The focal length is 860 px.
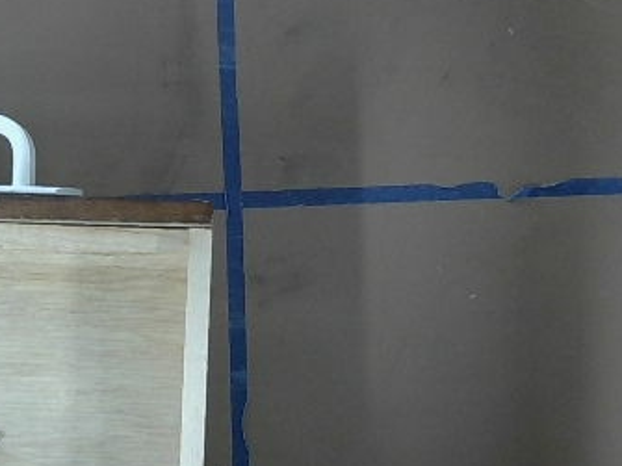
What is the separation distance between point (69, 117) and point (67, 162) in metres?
0.03

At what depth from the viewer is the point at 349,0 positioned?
1.603 ft

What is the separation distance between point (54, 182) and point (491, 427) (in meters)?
0.29

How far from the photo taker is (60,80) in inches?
18.76

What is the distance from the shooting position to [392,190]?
505 mm

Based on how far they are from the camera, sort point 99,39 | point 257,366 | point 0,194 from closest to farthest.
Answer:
point 0,194 → point 99,39 → point 257,366

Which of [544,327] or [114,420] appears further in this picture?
[544,327]

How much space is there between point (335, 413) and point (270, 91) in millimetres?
193

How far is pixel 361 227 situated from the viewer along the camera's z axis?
1.658ft

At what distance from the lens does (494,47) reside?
1.643ft

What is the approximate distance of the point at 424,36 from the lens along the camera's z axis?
0.50m

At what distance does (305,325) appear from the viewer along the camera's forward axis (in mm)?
509

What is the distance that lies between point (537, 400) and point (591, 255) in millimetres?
91

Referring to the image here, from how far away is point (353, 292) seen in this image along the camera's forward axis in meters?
0.51

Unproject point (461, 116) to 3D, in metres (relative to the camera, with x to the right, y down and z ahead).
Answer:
(0.086, -0.068, 0.504)

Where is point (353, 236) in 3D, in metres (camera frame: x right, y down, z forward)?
(0.024, 0.002, 0.505)

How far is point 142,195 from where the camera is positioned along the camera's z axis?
488 mm

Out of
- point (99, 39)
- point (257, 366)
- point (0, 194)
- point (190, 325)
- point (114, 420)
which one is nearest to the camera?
point (0, 194)

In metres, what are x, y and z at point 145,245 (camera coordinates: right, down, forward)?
(-0.064, 0.005, 0.328)

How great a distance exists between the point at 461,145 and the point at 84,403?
0.854 feet

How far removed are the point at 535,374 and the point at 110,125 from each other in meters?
0.29

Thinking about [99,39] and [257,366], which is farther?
[257,366]
